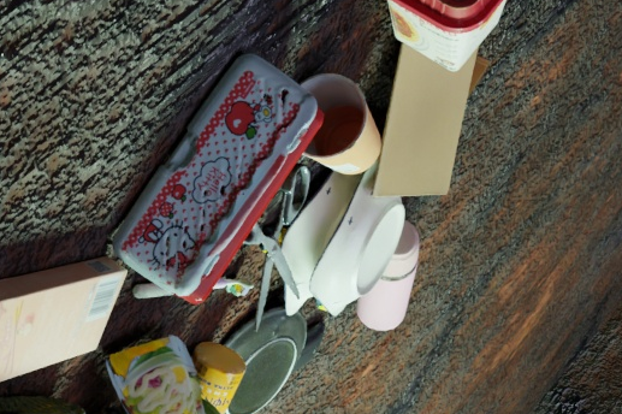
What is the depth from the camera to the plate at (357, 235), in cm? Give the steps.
Edge pixels: (388, 196), (328, 313)
Actual size parallel to the image plane ≈ 14.2 cm
Apparent size = √((388 − 328)² + (313 − 196)²) = 131 px
Focal length ≈ 1100 px
Distance from the camera = focal length × actual size / apparent size = 1100 × 14.2 / 131 = 119.2 cm
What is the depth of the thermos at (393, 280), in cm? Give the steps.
Edge pixels: (418, 232), (363, 324)
Actual size parallel to the image plane ≈ 13.5 cm
Apparent size = √((418 − 363)² + (324 − 232)²) = 107 px
Distance from the camera = focal length × actual size / apparent size = 1100 × 13.5 / 107 = 138.8 cm
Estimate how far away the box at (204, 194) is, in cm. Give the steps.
Edge pixels: (286, 74), (138, 296)
Actual size parallel to the image plane ≈ 22.2 cm
Apparent size = √((286 − 138)² + (296 − 74)²) = 267 px
Distance from the camera = focal length × actual size / apparent size = 1100 × 22.2 / 267 = 91.5 cm
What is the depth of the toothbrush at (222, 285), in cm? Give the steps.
Edge pixels: (131, 289), (252, 287)
Actual size parallel to the image plane ≈ 11.5 cm
Apparent size = √((252 − 131)² + (289 − 287)²) = 121 px
Distance from the camera = focal length × actual size / apparent size = 1100 × 11.5 / 121 = 104.5 cm
